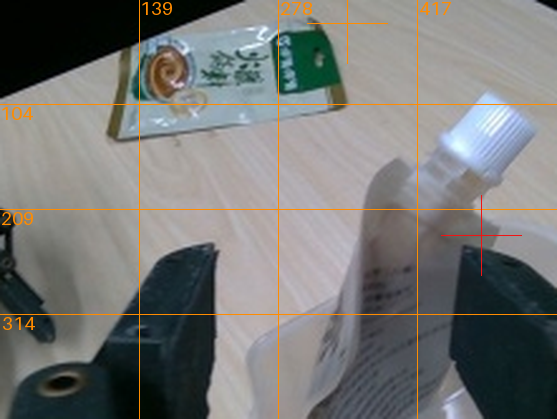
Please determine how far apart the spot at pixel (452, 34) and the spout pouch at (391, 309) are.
37.0 cm
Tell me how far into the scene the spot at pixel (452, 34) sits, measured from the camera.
47.4 cm
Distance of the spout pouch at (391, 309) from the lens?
17.1 cm
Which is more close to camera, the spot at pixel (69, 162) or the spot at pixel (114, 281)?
the spot at pixel (114, 281)
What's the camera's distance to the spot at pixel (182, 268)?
9.1 cm
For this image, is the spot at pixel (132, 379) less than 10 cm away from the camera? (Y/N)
Y
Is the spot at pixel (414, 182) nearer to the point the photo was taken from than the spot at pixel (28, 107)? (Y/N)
Y
